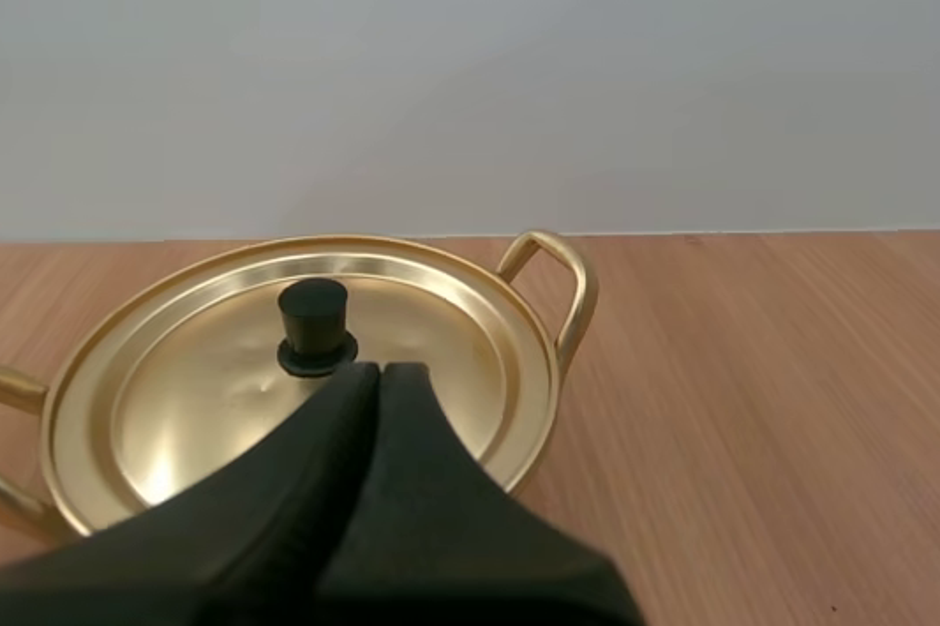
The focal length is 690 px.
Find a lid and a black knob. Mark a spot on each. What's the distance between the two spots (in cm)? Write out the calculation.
Lid: pixel (217, 351), depth ≈ 23.8 cm
Black knob: pixel (318, 342), depth ≈ 21.8 cm
Difference across the image ≈ 4.0 cm
Depth difference = 23.8 - 21.8 = 2.0 cm
Distance = √(difference across the image² + depth difference²) = √(4.0² + 2.0²) = 4.5 cm
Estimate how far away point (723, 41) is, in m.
0.399
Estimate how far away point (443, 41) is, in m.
0.387
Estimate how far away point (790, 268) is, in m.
0.424
